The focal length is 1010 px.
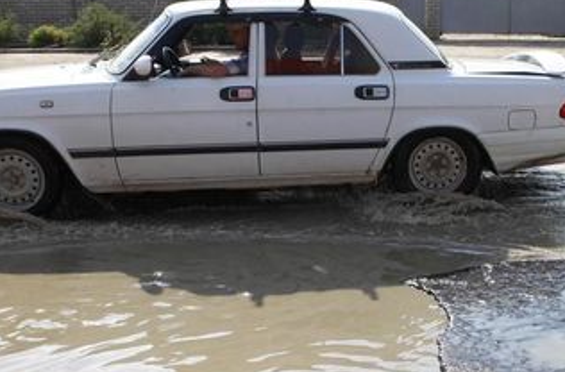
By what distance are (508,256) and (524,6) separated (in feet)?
80.1

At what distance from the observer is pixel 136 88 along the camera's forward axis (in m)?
7.44

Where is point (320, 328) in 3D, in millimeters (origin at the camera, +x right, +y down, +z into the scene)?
(206, 765, 5400)

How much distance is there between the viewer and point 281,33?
757cm

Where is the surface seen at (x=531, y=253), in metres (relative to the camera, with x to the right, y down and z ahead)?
(1.68, 0.45, 6.64)

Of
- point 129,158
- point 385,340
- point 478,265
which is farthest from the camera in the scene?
point 129,158

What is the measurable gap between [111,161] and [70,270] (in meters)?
1.17

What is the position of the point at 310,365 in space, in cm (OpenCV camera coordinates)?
(13, 87, 488)

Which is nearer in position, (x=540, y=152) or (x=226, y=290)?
(x=226, y=290)

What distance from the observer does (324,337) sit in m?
5.27

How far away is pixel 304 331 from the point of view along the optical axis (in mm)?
5348

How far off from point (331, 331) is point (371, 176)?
2.61 meters

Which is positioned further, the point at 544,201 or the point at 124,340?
the point at 544,201

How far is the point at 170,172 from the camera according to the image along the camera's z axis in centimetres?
756

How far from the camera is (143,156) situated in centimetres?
750

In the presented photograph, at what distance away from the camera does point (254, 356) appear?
503 cm

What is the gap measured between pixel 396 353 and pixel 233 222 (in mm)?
2931

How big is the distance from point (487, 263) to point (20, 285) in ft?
9.54

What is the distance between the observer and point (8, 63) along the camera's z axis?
2250 cm

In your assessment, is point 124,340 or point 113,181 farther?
point 113,181

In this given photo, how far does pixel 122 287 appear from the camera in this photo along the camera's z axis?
6.21 metres

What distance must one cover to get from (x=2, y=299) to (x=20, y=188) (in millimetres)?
1738

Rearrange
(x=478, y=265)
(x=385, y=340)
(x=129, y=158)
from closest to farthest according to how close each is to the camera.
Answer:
(x=385, y=340) → (x=478, y=265) → (x=129, y=158)
